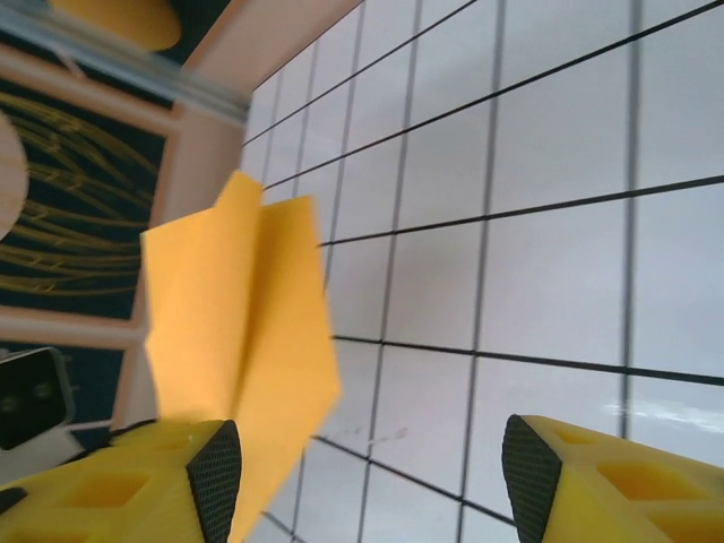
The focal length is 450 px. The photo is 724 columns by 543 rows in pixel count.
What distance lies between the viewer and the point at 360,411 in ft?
1.313

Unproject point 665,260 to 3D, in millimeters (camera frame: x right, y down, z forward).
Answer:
(161, -8, 235)

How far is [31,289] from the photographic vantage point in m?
0.610

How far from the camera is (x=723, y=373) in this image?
20.8cm

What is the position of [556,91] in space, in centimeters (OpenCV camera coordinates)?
(13.4, -12.7, 30.5)

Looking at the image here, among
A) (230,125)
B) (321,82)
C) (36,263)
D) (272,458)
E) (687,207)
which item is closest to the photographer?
(272,458)

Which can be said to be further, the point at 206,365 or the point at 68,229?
the point at 68,229

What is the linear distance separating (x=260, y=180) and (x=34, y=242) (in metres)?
0.324

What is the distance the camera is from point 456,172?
1.194 feet

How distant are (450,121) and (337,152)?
0.170 metres

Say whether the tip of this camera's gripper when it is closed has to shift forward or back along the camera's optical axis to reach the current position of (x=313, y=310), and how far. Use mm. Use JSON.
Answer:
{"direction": "forward", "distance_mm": 108}

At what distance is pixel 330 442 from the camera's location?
1.396ft

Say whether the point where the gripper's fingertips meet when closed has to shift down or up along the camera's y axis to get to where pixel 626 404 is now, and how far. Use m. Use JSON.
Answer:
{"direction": "down", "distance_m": 0.034}

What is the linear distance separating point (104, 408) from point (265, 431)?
22.32 inches

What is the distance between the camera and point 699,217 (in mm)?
227

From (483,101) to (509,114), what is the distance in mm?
34

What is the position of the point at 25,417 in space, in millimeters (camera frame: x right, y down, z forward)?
(-164, 69, 215)

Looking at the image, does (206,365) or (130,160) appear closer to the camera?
(206,365)

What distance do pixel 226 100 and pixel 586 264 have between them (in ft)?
2.305

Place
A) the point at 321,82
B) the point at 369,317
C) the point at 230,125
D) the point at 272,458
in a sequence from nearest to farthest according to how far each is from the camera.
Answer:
the point at 272,458 < the point at 369,317 < the point at 321,82 < the point at 230,125

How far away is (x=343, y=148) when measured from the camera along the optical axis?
0.504 meters

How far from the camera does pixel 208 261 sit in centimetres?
19.4

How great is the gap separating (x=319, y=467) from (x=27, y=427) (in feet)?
0.893

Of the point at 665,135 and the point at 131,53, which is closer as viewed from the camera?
the point at 665,135

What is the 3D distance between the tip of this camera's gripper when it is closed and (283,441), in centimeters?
12.3

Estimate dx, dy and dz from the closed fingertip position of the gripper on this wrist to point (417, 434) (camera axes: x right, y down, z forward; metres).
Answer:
(0.041, 0.088, 0.251)

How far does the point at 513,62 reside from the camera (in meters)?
0.339
